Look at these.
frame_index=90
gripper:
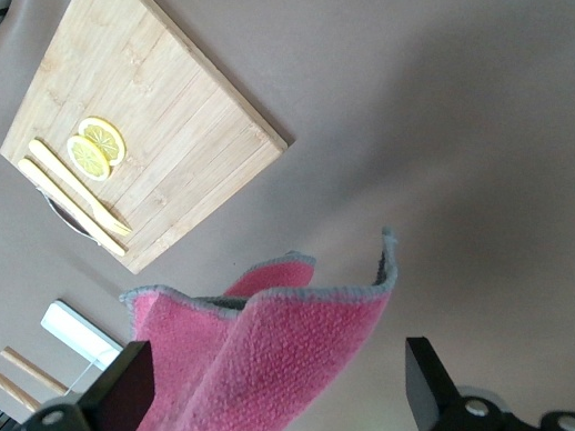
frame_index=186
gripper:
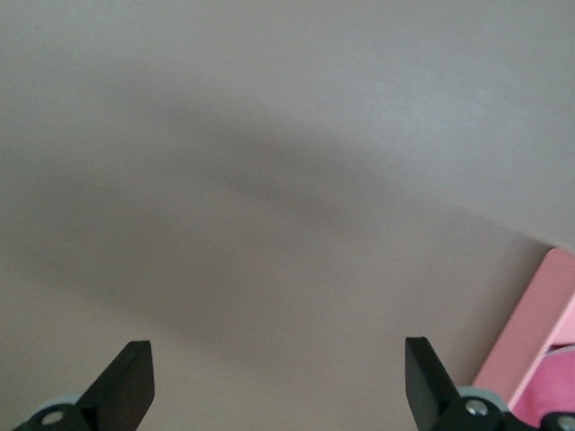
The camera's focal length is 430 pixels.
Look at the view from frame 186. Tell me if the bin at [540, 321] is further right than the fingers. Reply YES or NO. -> YES
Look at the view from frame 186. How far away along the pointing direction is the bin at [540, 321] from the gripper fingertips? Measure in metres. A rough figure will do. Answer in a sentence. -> The bin at [540, 321] lies ahead of the gripper tips, along the gripper axis, by 0.27 m.
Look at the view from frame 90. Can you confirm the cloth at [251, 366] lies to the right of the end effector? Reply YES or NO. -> NO
